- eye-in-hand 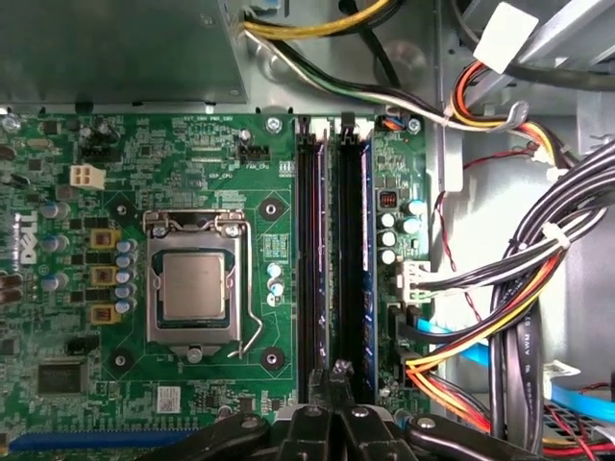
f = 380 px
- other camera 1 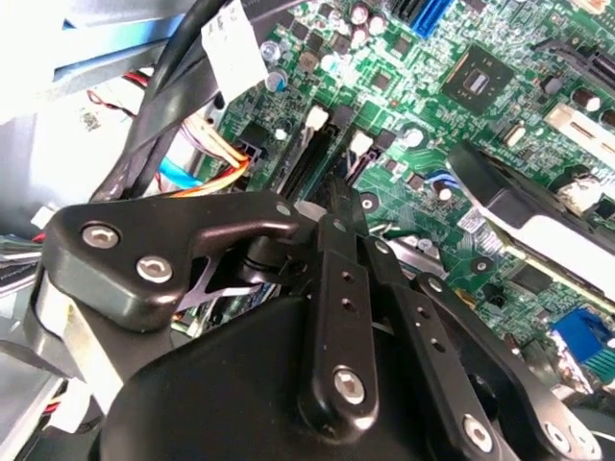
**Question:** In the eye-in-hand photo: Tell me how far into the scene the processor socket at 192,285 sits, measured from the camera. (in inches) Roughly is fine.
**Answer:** Approx. 7 in

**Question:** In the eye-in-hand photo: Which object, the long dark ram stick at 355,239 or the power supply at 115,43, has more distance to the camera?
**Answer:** The long dark ram stick

